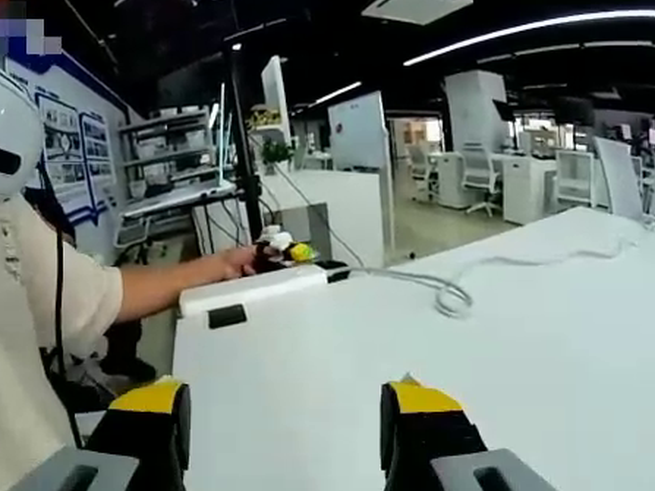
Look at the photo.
Camera-to-spot at (273,359) range? ~11.9 inches
distance camera the power strip at pixel (255,289) ~17.4 inches
Could you estimate how far the spot at (425,271) is from the camera? ~18.9 inches
How far off is the power strip at pixel (255,289) from the spot at (358,393)? ~9.6 inches
Estimate the camera's range to the spot at (56,126). ~67.7 inches
how far is it the spot at (484,230) to the spot at (56,126) ~173.2 inches
Who's farther from the camera here, the spot at (484,230) or the spot at (358,393)? The spot at (484,230)
What is the depth value of the spot at (465,397)? ~8.8 inches
